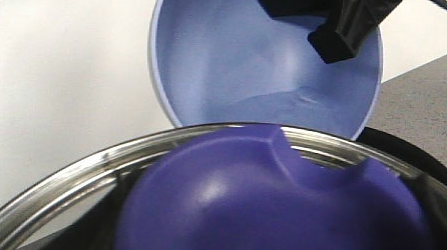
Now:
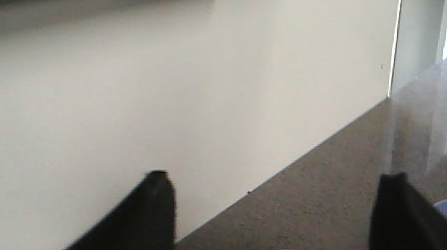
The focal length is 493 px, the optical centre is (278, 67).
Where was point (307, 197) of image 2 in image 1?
[375, 119]
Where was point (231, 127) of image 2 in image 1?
hidden
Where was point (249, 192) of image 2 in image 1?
hidden
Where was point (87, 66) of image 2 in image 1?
out of view
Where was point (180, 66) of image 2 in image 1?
out of view
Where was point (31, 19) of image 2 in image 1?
out of view
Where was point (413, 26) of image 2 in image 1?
out of view
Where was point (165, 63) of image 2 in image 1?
out of view
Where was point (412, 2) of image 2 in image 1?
out of view
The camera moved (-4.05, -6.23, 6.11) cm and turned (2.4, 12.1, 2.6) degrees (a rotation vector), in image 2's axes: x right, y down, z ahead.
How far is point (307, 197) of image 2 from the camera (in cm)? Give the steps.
Same point in image 1: (375, 119)
Lens distortion: small
With the camera's turn undone = (375, 119) rotated by (-2.4, -12.1, -2.6) degrees = (273, 137)
Shift in y = 137 - 197 = -60 px
Pixels from centre = 137 - 67 = 70 px
Depth = (focal length · move down - pixels from centre · move ahead) / shift = (493 · (-6.23) - 70 · 6.11) / (-60) = (-3071.39 - 427.7) / (-60) = -3499.09 / (-60) = 58.3 cm
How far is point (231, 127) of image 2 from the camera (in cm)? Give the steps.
Same point in image 1: hidden, so can't triangulate
Depth by eye ≈ 52.3 cm
